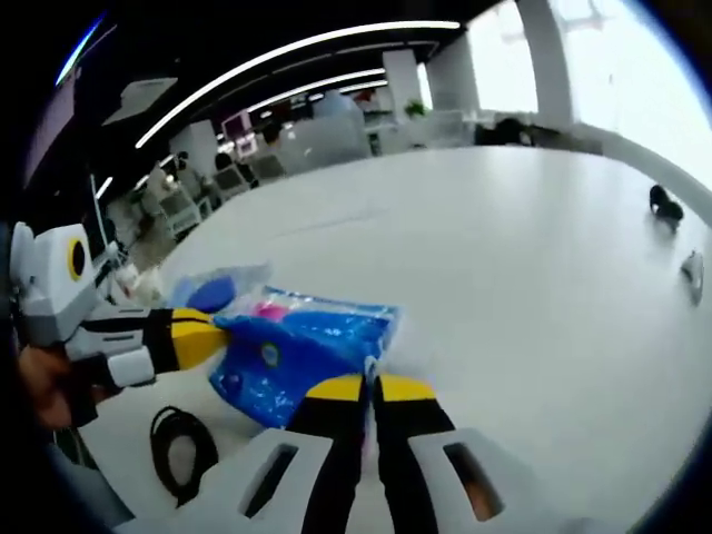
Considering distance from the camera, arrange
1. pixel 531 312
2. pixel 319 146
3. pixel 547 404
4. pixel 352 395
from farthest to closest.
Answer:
pixel 319 146
pixel 531 312
pixel 547 404
pixel 352 395

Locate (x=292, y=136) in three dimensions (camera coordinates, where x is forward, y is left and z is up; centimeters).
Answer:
(100.9, 37.6, 68.1)

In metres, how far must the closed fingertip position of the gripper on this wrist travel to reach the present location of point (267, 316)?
0.089

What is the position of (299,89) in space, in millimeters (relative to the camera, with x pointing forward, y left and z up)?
(4111, 1544, 4211)

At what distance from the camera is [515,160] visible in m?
0.618

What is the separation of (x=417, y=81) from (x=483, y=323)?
18.831ft

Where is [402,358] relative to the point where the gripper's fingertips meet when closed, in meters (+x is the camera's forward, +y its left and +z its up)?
(0.068, -0.020, -0.021)

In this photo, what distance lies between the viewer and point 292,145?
1029 millimetres

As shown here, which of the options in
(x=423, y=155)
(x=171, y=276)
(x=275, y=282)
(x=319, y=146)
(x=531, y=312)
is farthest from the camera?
(x=319, y=146)

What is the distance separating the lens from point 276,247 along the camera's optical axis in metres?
0.421

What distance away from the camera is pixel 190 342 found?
0.112 m

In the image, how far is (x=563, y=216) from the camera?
314 millimetres

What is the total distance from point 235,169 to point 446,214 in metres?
2.731

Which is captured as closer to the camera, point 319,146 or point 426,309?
point 426,309

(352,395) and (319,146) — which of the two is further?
(319,146)

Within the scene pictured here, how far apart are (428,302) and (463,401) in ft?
0.371

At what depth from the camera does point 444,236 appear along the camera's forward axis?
33.4 cm

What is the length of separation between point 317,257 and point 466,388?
276 millimetres

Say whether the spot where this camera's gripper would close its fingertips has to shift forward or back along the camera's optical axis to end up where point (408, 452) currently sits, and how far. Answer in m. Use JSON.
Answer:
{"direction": "back", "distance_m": 0.073}

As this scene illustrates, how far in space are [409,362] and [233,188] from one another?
301.2 cm

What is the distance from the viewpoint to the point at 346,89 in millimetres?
4304

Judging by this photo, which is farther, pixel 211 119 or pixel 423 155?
pixel 211 119

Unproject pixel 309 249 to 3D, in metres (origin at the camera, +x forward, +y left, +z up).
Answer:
(0.382, 0.093, 0.036)

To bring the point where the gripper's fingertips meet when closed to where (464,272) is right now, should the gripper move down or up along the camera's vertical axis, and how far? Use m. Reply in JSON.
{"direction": "up", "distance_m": 0.055}

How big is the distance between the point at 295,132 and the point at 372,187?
2.424 feet

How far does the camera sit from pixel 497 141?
5.900 ft

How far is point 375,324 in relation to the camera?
0.140m
